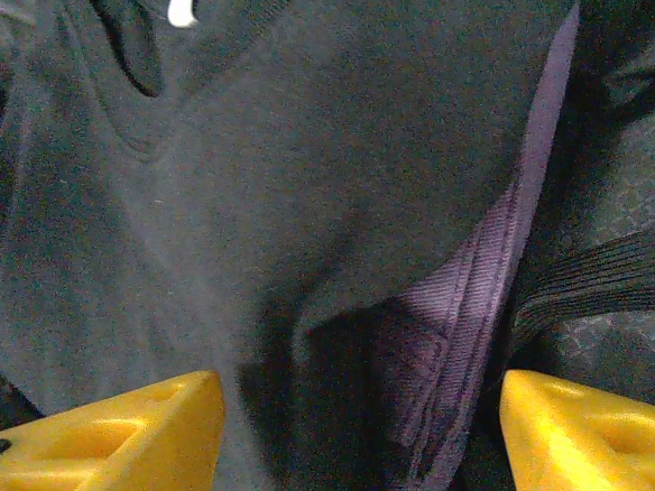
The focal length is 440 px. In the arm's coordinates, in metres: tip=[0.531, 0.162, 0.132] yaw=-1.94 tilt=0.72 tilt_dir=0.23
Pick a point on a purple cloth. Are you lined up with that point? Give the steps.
Purple cloth: at (430, 344)
Spot straight below the gripper: (410, 368)
Error right in the picture ≈ 0.005 m
Error up in the picture ≈ 0.006 m
Picture right, in the arm's axes = (cos(yaw), sin(yaw)) = (cos(-1.94), sin(-1.94)) = (-0.361, -0.933)
Picture up, in the arm's axes = (-sin(yaw), cos(yaw)) = (0.933, -0.361)
Move = error right * picture right + error up * picture up = 0.005 * (-0.361, -0.933) + 0.006 * (0.933, -0.361) = (0.004, -0.007) m
Target = tip + move = (0.531, 0.162) + (0.004, -0.007) = (0.535, 0.155) m
Distance to move = sqrt(0.004^2 + (-0.007)^2) = 0.008 m
Lined up (within 0.02 m)? 0.008 < 0.02, so yes
